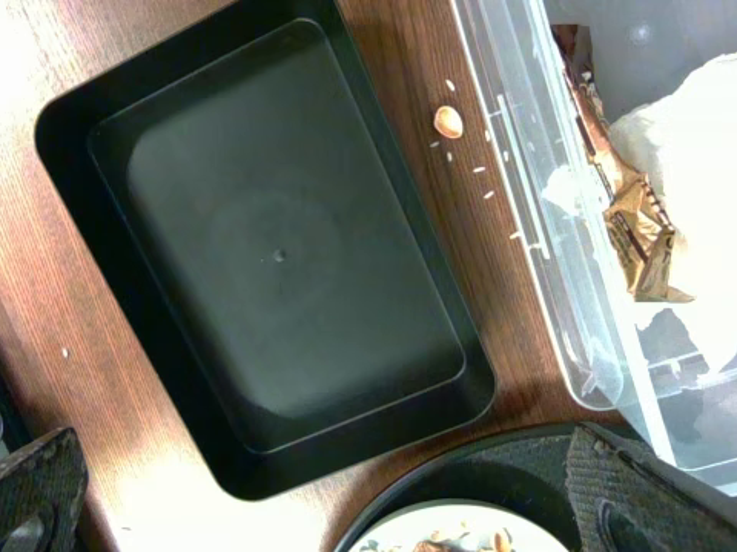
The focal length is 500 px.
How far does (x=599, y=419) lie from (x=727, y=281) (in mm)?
117

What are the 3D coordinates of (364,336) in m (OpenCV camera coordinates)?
(-0.003, 0.040, 0.334)

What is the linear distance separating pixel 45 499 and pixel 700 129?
0.34m

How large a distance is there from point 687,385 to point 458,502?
16.6 cm

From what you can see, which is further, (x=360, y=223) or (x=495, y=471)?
(x=495, y=471)

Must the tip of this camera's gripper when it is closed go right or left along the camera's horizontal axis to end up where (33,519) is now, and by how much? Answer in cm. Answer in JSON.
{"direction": "left", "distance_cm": 4.5}

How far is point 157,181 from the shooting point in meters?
0.31

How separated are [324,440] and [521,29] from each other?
26.8 centimetres

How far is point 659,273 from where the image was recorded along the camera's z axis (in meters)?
0.27

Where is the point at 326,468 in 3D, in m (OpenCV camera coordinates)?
(-0.028, 0.125, 0.321)

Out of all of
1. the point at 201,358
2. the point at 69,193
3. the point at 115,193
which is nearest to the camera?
the point at 69,193

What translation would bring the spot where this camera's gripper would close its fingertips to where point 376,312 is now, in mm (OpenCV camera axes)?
(13, -10, 236)

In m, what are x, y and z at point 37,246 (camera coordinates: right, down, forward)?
(-0.223, -0.020, 0.319)

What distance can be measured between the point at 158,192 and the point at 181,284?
6.2 cm

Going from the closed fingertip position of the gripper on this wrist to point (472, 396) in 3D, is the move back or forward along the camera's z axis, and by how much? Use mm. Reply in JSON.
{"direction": "forward", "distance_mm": 224}

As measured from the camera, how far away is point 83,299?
32.6 cm

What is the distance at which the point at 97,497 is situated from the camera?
356mm

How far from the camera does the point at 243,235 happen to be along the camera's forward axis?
0.32 m

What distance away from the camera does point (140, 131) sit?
30.4 cm

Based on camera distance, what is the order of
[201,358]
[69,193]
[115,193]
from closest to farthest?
[69,193] → [115,193] → [201,358]

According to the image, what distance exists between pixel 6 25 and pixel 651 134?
394 millimetres

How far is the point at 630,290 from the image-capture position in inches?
10.88

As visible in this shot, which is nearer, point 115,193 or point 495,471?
point 115,193

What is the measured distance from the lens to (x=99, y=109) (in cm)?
28.9

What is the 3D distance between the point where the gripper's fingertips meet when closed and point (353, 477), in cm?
28.2

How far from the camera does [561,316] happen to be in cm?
33.2
